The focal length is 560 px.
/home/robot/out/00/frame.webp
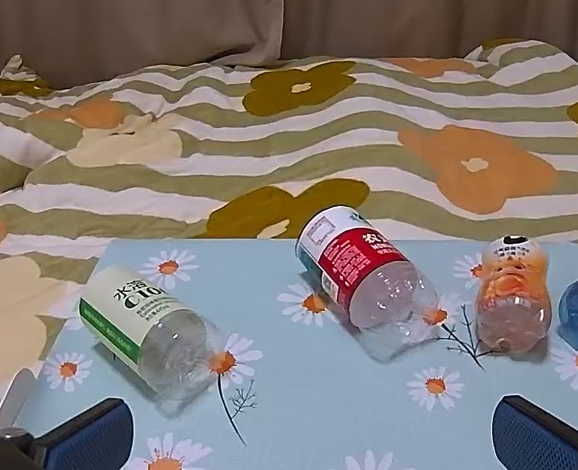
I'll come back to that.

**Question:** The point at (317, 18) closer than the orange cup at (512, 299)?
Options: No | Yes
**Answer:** No

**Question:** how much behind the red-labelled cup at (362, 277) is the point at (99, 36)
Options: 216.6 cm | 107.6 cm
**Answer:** 107.6 cm

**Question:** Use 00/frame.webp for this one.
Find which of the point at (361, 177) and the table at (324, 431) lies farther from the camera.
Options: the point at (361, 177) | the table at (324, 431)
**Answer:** the point at (361, 177)

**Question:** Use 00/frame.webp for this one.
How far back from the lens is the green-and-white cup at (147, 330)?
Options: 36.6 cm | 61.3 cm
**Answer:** 36.6 cm

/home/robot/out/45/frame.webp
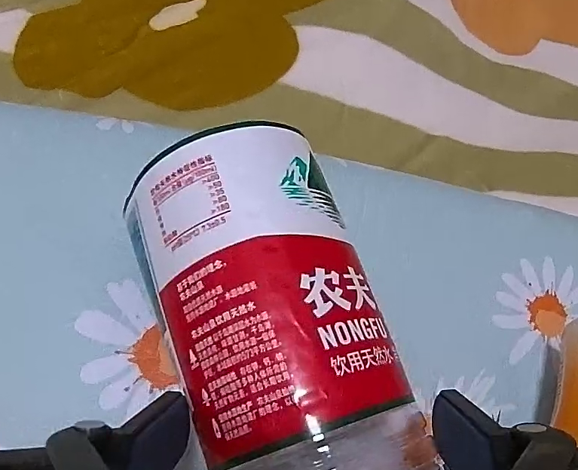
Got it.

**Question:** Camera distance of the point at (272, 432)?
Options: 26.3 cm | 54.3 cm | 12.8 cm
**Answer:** 12.8 cm

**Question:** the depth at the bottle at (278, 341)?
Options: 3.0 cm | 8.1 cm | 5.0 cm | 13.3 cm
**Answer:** 13.3 cm

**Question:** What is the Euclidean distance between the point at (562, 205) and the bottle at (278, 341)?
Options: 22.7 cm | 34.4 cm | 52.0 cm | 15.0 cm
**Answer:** 34.4 cm

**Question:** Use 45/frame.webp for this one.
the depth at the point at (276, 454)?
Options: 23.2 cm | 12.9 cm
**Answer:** 12.9 cm

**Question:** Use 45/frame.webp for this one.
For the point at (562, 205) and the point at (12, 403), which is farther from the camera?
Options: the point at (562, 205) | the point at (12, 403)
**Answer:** the point at (562, 205)

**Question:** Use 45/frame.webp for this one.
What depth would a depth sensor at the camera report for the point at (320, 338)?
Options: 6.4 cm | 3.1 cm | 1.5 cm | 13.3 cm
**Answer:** 13.3 cm

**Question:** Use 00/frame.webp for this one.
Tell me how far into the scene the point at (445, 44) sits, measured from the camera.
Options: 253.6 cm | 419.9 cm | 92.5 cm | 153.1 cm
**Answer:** 153.1 cm

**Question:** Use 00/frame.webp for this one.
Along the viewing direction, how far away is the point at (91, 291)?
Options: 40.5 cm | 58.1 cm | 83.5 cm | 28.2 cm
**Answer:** 40.5 cm

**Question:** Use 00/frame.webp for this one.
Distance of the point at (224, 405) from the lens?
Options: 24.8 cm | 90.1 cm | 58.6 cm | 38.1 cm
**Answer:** 38.1 cm

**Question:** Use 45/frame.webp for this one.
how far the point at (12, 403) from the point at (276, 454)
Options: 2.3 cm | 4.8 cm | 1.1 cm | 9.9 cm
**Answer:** 9.9 cm

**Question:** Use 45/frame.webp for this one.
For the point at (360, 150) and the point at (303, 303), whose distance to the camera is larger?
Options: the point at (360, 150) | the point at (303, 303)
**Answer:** the point at (360, 150)

